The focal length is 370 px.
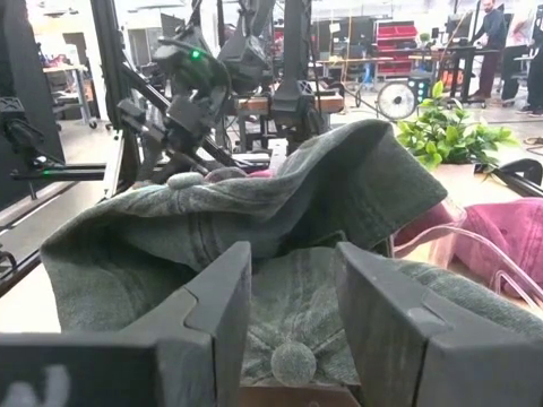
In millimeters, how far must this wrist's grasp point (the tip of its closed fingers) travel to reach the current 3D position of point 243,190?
49

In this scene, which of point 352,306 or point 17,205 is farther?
point 17,205

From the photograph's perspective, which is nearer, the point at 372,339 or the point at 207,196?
the point at 372,339

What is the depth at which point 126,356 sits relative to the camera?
3.3 cm

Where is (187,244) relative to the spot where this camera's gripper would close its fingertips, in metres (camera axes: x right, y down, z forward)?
(-0.042, -0.001, 0.047)

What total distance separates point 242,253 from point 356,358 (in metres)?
0.038

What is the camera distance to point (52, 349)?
0.109 feet

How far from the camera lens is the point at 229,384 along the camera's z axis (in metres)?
0.074

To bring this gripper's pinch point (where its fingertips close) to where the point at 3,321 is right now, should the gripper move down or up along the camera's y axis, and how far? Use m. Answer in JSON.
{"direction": "down", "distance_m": 0.103}

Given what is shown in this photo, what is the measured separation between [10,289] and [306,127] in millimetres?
536

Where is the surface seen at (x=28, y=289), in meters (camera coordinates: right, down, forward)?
(-0.285, 0.102, 0.416)

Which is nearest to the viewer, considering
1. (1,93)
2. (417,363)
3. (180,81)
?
(417,363)

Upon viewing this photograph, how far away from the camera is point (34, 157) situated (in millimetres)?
825

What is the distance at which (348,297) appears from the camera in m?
0.092

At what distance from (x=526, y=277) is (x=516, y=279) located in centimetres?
1.8

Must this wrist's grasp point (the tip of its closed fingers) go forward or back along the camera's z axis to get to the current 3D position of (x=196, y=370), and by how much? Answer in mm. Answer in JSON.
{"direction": "back", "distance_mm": 61}

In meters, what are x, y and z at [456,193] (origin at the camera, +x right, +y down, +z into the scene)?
(0.292, -0.015, 0.590)

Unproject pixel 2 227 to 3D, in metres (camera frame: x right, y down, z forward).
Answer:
(-2.248, 0.204, 2.957)

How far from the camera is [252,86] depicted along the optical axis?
0.576 metres

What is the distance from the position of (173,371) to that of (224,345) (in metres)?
0.029

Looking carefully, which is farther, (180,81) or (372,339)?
(180,81)

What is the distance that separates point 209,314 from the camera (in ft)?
0.208

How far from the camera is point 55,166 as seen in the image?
862 mm

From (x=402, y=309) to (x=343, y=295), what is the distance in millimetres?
29

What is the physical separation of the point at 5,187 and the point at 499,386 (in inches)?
159.01

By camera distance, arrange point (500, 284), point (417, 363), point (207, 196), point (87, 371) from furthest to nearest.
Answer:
point (500, 284), point (207, 196), point (417, 363), point (87, 371)

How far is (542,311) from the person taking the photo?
0.357 m
